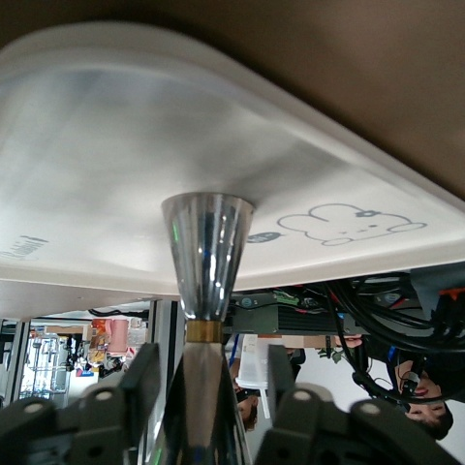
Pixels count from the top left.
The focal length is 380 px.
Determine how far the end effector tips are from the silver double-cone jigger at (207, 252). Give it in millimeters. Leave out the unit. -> 58
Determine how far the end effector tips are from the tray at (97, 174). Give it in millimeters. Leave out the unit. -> 98
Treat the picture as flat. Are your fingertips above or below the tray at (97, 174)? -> below
